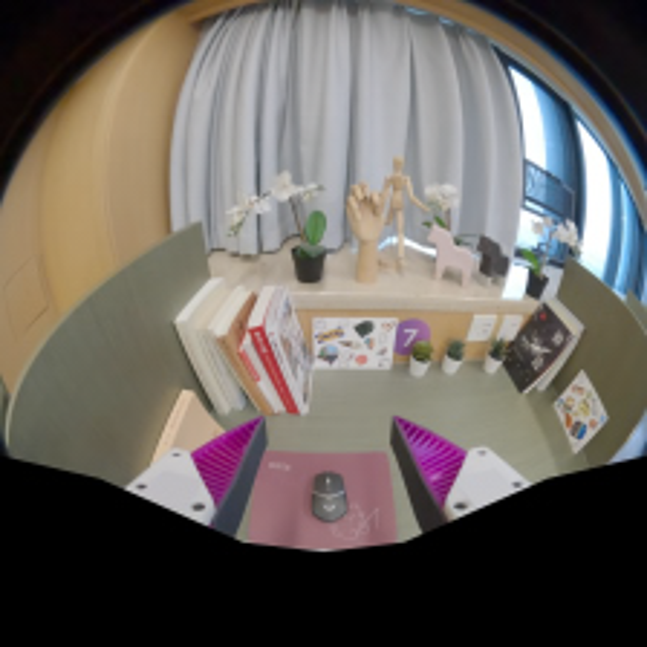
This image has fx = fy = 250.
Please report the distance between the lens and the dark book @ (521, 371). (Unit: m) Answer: 0.577m
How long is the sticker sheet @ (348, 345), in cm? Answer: 21.1cm
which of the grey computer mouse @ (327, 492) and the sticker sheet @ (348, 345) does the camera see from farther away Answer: the sticker sheet
